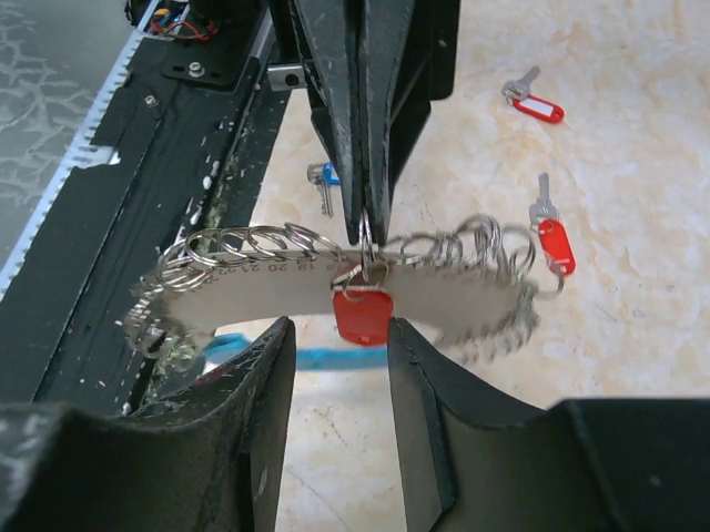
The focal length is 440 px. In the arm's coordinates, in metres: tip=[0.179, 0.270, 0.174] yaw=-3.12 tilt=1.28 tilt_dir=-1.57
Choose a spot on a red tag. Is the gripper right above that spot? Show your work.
Red tag: pixel (363, 315)
Spot straight below the gripper: (342, 337)
Offset right in the image ≈ 0.007 m
Offset up in the image ≈ 0.006 m
Image right, in the arm's axes = (cos(yaw), sin(yaw)) = (cos(-3.12), sin(-3.12)) = (-1.000, -0.022)
Image up, in the arm's axes = (-sin(yaw), cos(yaw)) = (0.022, -1.000)
Move = offset right · image right + offset up · image up = 0.007 · (-1.000, -0.022) + 0.006 · (0.022, -1.000) = (-0.007, -0.006) m
Goal = tip + move = (0.179, 0.270) + (-0.007, -0.006) = (0.172, 0.264) m
Length of the move = √((-0.007)² + (-0.006)²) = 0.009 m
Lined up (within 0.02 m)? 0.009 < 0.02, so yes
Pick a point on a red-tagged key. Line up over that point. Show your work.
Red-tagged key: pixel (550, 232)
Spot straight below the gripper: (342, 337)
Offset right in the image ≈ 0.172 m
Offset up in the image ≈ 0.125 m
Image right, in the arm's axes = (cos(yaw), sin(yaw)) = (cos(-3.12), sin(-3.12)) = (-1.000, -0.022)
Image up, in the arm's axes = (-sin(yaw), cos(yaw)) = (0.022, -1.000)
Move = offset right · image right + offset up · image up = 0.172 · (-1.000, -0.022) + 0.125 · (0.022, -1.000) = (-0.169, -0.129) m
Goal = tip + move = (0.179, 0.270) + (-0.169, -0.129) = (0.010, 0.141) m
Length of the move = √((-0.169)² + (-0.129)²) = 0.213 m
Already lined up (within 0.02 m)? 0.213 ≥ 0.02, so no
